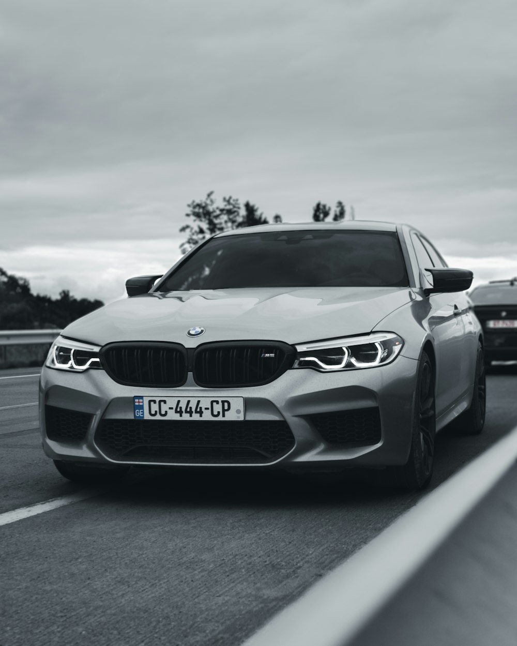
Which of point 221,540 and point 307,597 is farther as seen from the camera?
point 221,540

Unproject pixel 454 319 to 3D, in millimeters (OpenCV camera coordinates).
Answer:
(1354, -23, 6367)

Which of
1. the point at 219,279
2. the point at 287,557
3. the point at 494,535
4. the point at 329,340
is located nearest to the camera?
the point at 494,535

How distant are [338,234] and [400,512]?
245 centimetres

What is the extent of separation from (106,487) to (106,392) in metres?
0.86

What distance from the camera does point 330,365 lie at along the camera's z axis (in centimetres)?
448

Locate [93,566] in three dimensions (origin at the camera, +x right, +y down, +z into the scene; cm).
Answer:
(-63, 94, 354)

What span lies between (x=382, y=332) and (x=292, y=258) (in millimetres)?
1593

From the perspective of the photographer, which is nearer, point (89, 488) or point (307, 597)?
point (307, 597)

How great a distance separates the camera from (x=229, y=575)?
3408 millimetres

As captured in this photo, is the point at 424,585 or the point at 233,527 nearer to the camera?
the point at 424,585

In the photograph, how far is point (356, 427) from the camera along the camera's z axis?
4504 mm

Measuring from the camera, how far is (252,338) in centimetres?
451

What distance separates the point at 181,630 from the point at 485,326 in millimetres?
13607

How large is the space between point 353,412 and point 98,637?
206 cm

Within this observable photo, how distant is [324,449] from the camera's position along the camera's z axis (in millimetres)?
4500

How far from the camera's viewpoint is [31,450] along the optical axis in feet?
22.1

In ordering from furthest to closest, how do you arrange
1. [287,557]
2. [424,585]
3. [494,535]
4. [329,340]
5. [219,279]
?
[219,279] → [329,340] → [287,557] → [494,535] → [424,585]

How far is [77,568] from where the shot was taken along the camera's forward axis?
11.6ft

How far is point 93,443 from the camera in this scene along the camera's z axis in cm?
468

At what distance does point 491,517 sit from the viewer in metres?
1.02

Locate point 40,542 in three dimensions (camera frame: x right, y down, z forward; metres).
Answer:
(-0.94, 0.94, 3.95)

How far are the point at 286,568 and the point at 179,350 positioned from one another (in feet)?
4.65
